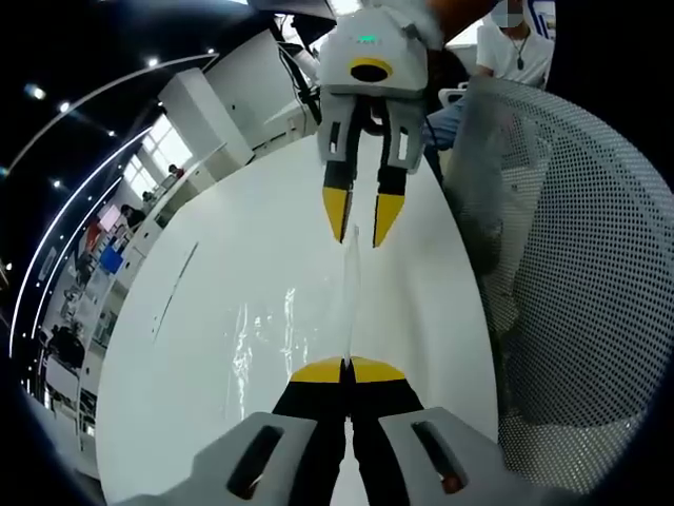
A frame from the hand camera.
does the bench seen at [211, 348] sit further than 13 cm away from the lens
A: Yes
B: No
A: Yes
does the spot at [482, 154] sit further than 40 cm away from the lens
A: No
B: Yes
A: No
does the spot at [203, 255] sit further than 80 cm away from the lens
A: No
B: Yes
A: No
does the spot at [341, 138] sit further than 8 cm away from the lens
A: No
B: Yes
B: Yes
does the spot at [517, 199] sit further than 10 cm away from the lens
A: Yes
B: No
A: Yes
